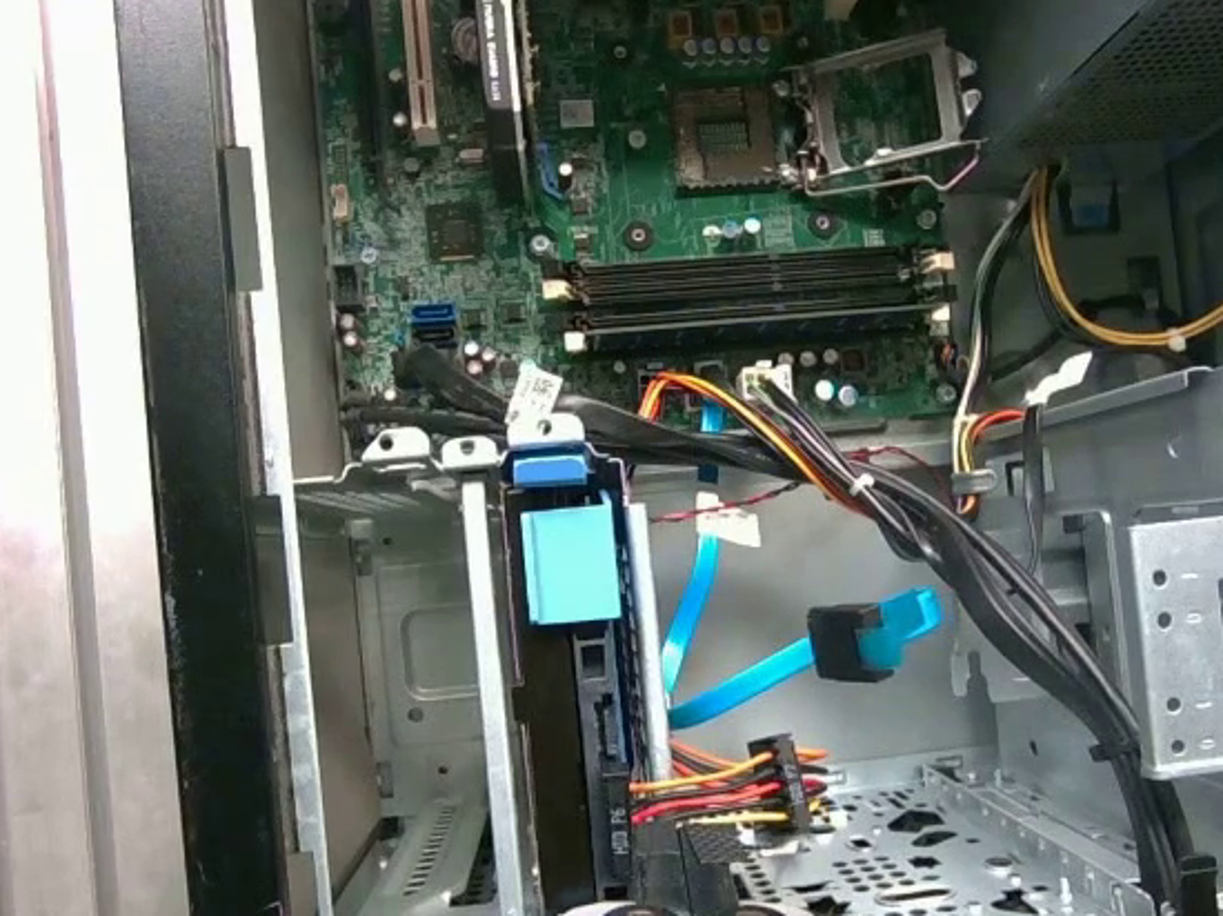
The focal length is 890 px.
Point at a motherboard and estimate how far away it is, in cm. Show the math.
Location: (601, 181)
Edges: (327, 202), (939, 202)
Span in pixels = 939 - 327 = 612 px
Real span ≈ 24.3 cm
Depth = focal length × real span / span in pixels = 890 × 24.3 / 612 = 35.3 cm
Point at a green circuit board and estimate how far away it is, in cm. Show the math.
Location: (637, 58)
Edges: (330, 202), (937, 202)
Span in pixels = 937 - 330 = 607 px
Real span ≈ 24.1 cm
Depth = focal length × real span / span in pixels = 890 × 24.1 / 607 = 35.3 cm
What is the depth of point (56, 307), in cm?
35.1
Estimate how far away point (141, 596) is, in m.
0.349
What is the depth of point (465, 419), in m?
0.284
